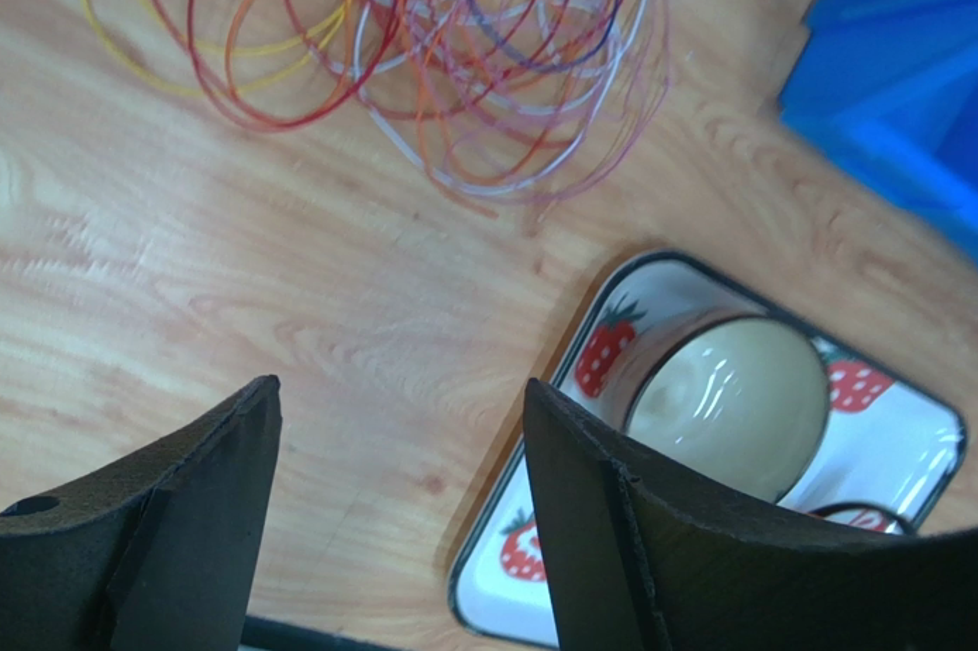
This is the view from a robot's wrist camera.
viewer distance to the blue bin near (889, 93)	277 mm
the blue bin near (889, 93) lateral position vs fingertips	223 mm to the right
